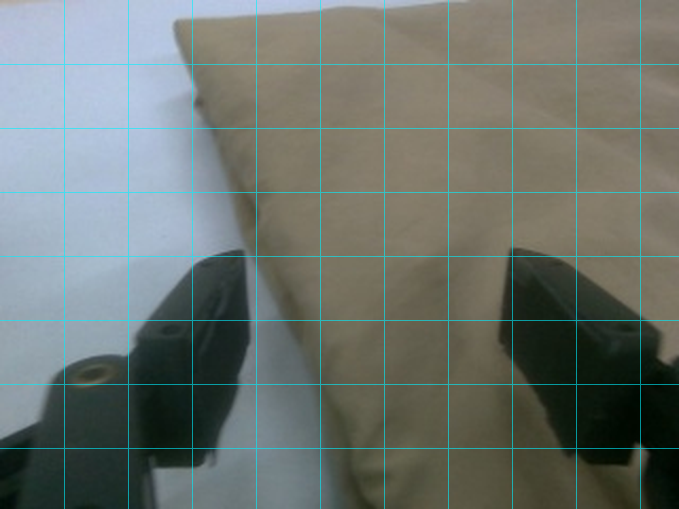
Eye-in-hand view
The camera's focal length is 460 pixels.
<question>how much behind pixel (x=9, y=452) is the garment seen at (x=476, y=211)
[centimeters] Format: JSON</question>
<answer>{"value_cm": 4.9}</answer>
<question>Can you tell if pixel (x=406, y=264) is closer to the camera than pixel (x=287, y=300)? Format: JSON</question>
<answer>{"value": true}</answer>
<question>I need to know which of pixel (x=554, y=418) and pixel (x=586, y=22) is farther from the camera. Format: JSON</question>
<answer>{"value": "pixel (x=586, y=22)"}</answer>
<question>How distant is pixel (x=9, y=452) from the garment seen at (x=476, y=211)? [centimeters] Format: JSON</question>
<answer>{"value_cm": 9.5}</answer>
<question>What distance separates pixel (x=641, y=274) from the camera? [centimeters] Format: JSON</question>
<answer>{"value_cm": 10.2}</answer>
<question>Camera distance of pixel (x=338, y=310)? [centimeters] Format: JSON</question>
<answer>{"value_cm": 8.9}</answer>
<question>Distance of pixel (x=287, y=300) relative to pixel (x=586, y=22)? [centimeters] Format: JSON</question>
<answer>{"value_cm": 16.9}</answer>
